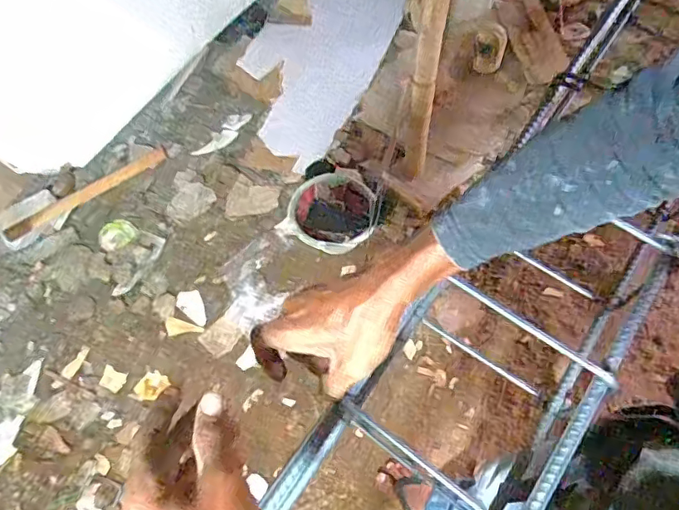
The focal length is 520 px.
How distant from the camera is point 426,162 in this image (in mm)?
1776

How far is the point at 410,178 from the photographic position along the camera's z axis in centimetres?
181.9

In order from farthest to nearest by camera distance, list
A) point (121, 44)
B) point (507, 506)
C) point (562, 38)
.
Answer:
point (121, 44) → point (562, 38) → point (507, 506)

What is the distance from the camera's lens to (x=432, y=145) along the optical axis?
1.75 metres

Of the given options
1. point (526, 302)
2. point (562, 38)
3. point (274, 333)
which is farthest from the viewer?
point (562, 38)

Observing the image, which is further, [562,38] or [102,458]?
[562,38]

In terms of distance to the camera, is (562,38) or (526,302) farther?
(562,38)

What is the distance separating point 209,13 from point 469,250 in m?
2.12

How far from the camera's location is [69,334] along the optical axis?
1.61 m

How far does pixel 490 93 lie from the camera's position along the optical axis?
6.004 feet

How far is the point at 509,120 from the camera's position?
5.870ft

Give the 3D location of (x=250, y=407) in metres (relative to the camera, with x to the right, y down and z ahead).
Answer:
(-0.248, 0.424, 1.438)

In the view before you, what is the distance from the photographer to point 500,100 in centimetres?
176.9

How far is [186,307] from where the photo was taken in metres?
1.62

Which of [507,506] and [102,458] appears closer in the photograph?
[507,506]

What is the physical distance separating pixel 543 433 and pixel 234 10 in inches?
85.82

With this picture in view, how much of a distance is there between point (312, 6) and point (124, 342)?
1.63 meters

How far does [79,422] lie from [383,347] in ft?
4.48

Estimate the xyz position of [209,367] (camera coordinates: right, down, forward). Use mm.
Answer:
(-376, 326, 1497)

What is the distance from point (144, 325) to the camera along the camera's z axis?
5.237 feet

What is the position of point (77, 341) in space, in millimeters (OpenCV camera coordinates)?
(-807, 267, 1593)

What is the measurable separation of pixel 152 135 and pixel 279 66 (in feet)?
1.88

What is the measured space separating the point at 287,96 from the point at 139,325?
1001 mm
